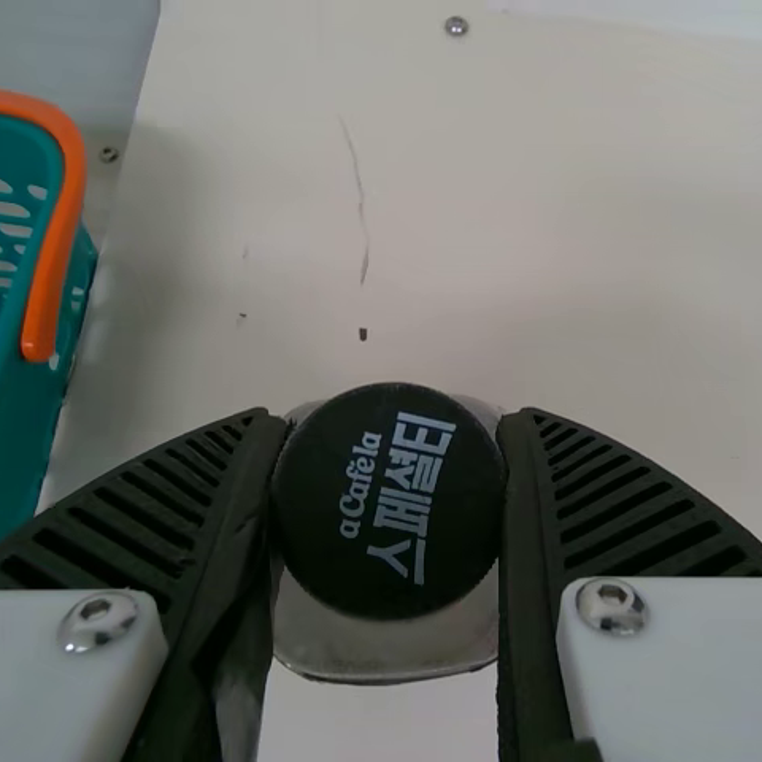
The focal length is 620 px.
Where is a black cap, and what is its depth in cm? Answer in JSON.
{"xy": [389, 480], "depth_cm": 9.9}
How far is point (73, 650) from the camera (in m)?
0.062
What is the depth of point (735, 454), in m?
0.297
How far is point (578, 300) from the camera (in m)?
0.317
